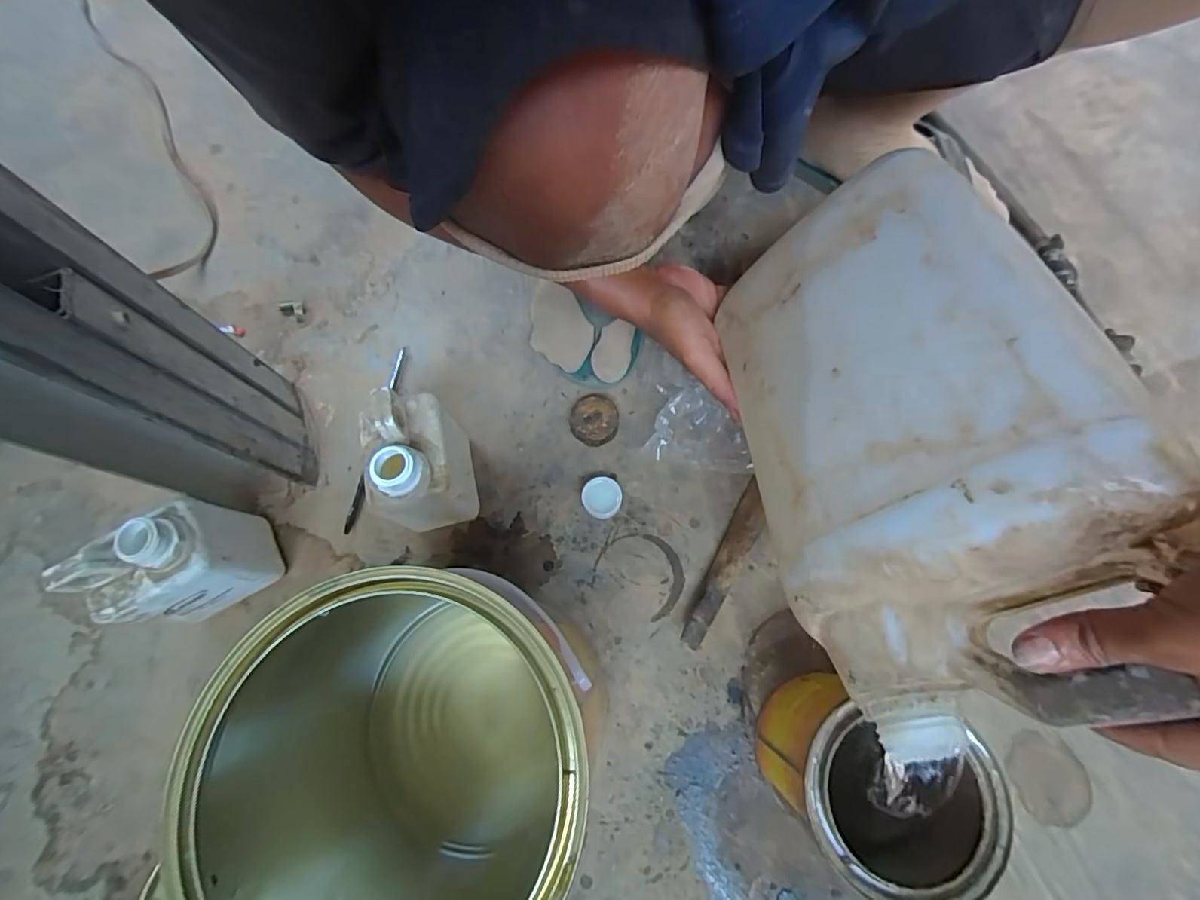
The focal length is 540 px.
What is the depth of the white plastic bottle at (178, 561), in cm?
41.6
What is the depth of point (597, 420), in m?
0.50
